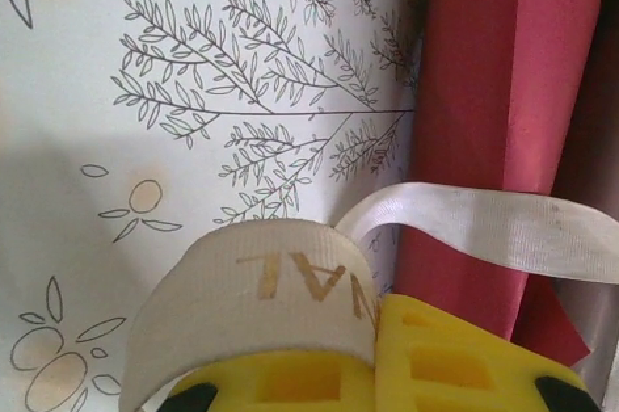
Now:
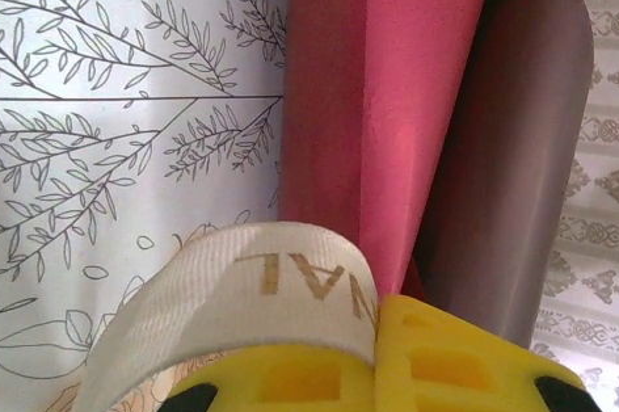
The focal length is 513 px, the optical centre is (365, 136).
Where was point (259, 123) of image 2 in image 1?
[389, 134]
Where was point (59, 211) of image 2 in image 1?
[267, 202]
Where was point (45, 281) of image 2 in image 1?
hidden
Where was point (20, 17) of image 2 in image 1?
[255, 51]
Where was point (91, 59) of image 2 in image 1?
[292, 82]
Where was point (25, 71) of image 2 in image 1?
[255, 92]
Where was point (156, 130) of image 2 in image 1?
[326, 139]
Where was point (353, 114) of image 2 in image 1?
[498, 129]
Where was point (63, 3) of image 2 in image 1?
[279, 38]
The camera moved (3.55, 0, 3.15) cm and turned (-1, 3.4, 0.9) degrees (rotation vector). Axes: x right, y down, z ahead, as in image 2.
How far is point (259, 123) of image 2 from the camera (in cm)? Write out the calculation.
Match in image 1: (389, 134)
Lens distortion: small
Corrected for the turn = (389, 134) rotated by (1, -3.4, -0.9) degrees = (358, 125)
Disparity in x = 358 - 259 = 99 px
Pixels from centre = 358 - 365 = -7 px
Depth = (focal length · move right - pixels from centre · move ahead) / disparity = (513 · 3.55 - (-7) · 3.15) / 99 = (1821.15 - (-22.05)) / 99 = 1843.2 / 99 = 18.6 cm
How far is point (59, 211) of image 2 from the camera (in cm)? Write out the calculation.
Match in image 1: (267, 202)
Lens distortion: small
Corrected for the turn = (267, 202) rotated by (1, -3.4, -0.9) degrees = (236, 196)
Disparity in x = 236 - 59 = 177 px
Pixels from centre = 236 - 365 = -129 px
Depth = (focal length · move right - pixels from centre · move ahead) / disparity = (513 · 3.55 - (-129) · 3.15) / 177 = (1821.15 - (-406.35)) / 177 = 2227.5 / 177 = 12.6 cm
